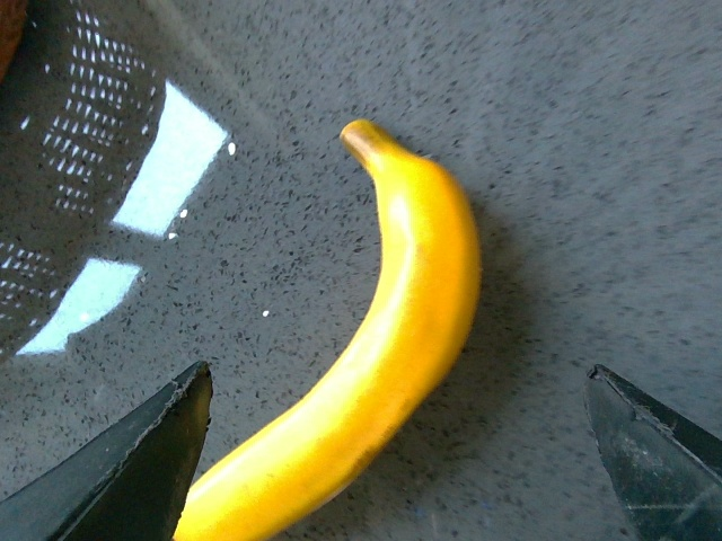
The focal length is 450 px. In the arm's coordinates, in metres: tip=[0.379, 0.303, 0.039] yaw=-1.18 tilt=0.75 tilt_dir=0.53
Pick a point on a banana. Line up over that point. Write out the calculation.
Banana: pixel (301, 459)
Spot straight below the gripper: (402, 375)
Gap right in the image ≈ -0.033 m
Gap up in the image ≈ -0.028 m
Image right, in the arm's axes = (cos(yaw), sin(yaw)) = (cos(-1.18), sin(-1.18)) = (0.381, -0.925)
Image up, in the arm's axes = (-sin(yaw), cos(yaw)) = (0.925, 0.381)
Move = gap right × image right + gap up × image up = -0.033 × (0.381, -0.925) + (-0.028) × (0.925, 0.381) = (-0.038, 0.020) m
Goal = tip + move = (0.379, 0.303) + (-0.038, 0.020) = (0.341, 0.323) m
Distance to move = √((-0.038)² + 0.020²) = 0.043 m
Already lined up (within 0.02 m)? 0.043 ≥ 0.02, so no
